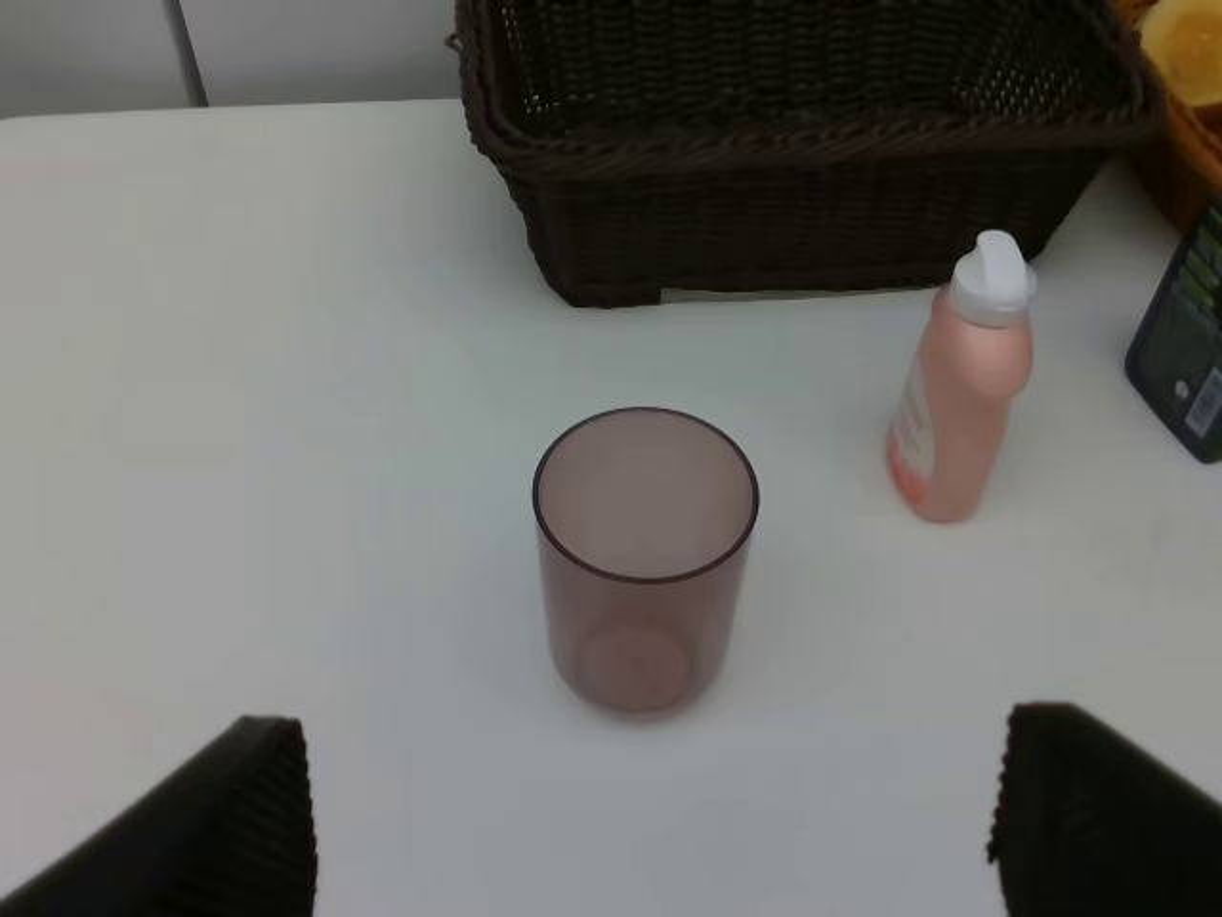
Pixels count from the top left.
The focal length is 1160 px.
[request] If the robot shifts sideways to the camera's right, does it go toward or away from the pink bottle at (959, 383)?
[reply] Toward
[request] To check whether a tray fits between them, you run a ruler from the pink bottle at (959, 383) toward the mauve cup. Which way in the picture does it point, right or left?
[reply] Left
